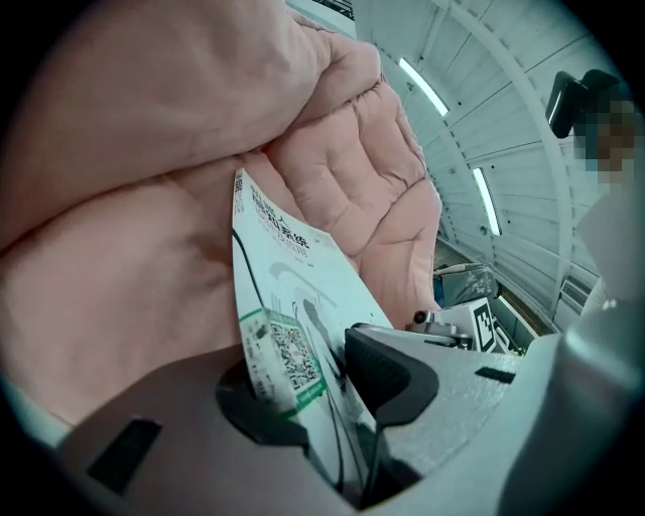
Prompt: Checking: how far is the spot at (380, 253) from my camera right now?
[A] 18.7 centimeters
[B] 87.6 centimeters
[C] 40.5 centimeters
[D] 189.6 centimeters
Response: [C]

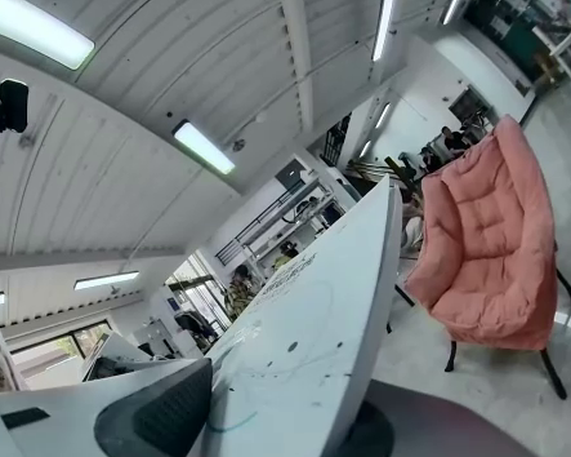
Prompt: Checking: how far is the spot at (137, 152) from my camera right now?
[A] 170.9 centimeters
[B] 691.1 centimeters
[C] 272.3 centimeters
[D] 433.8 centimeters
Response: [A]

